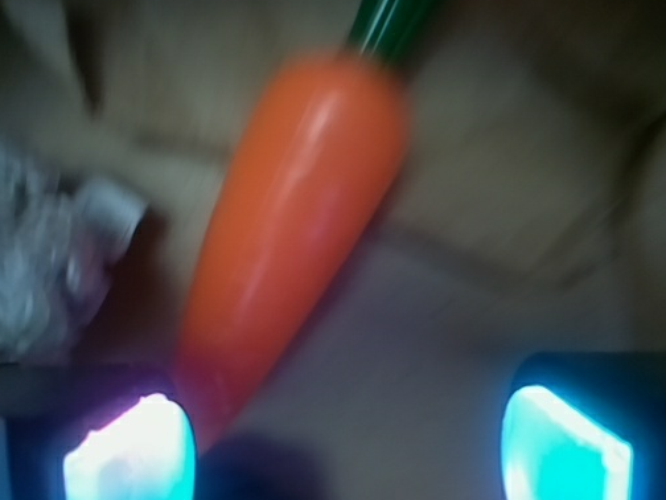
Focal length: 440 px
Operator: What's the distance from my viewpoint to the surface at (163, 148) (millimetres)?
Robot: approximately 100 mm
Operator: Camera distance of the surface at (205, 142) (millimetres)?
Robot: approximately 101 mm
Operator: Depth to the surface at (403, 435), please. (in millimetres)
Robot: approximately 106 mm
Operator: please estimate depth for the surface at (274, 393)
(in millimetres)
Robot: approximately 103 mm
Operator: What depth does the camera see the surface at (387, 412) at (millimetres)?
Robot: approximately 106 mm
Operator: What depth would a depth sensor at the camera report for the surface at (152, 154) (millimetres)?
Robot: approximately 100 mm
